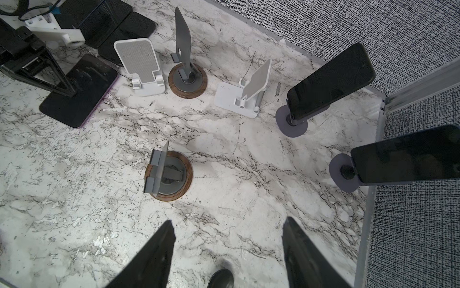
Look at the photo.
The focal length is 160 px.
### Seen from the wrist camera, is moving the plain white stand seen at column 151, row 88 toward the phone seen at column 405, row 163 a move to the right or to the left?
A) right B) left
A)

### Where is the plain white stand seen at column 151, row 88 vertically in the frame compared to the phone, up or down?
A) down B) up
B)

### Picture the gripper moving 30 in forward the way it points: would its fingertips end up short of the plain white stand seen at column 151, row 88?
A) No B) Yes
A)

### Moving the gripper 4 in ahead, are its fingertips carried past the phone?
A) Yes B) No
B)

